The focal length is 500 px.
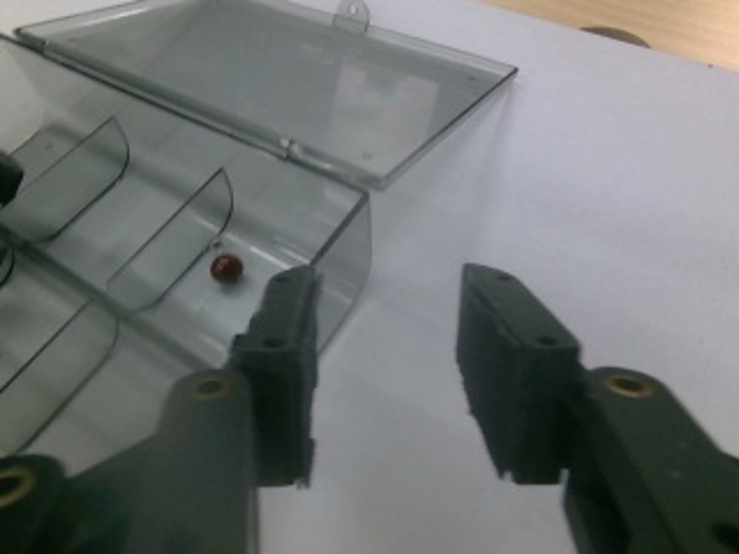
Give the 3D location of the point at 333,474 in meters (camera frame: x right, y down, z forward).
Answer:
(-0.010, 0.057, 0.144)

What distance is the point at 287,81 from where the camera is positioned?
239 mm

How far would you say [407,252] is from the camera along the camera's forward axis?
184 millimetres

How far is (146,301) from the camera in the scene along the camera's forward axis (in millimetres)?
174

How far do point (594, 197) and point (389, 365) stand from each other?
0.104m

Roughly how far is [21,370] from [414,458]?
5.23 inches

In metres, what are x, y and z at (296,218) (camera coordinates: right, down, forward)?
(-0.028, -0.022, 0.190)

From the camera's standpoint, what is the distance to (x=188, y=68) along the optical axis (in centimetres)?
24.9

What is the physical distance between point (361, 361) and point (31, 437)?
0.349 feet

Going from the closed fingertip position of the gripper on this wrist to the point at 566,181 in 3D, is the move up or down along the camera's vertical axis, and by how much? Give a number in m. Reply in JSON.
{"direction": "up", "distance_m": 0.044}

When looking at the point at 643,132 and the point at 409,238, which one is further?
the point at 643,132

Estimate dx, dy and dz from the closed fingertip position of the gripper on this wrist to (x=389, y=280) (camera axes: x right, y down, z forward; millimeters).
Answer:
(3, -5, 65)

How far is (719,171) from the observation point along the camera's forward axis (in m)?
0.198

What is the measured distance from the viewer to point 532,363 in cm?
7.3

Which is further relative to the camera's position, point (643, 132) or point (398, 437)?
point (643, 132)

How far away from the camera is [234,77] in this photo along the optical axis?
243 mm

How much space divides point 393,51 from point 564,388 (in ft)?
0.709

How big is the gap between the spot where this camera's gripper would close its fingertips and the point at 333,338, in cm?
5.8

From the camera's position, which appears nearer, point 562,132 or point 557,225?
point 557,225

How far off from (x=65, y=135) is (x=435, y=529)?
0.226 meters

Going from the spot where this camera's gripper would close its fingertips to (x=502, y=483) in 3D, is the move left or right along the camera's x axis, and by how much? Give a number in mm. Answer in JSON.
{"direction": "right", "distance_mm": 33}

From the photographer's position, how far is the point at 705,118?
214mm

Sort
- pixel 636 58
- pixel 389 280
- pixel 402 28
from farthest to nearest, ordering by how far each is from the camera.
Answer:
pixel 402 28, pixel 636 58, pixel 389 280

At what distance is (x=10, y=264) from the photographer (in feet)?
0.606

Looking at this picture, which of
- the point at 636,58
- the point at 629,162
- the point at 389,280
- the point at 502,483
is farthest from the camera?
the point at 636,58

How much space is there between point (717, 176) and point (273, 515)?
0.656ft

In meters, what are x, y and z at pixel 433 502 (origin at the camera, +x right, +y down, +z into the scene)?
(0.017, 0.062, 0.139)
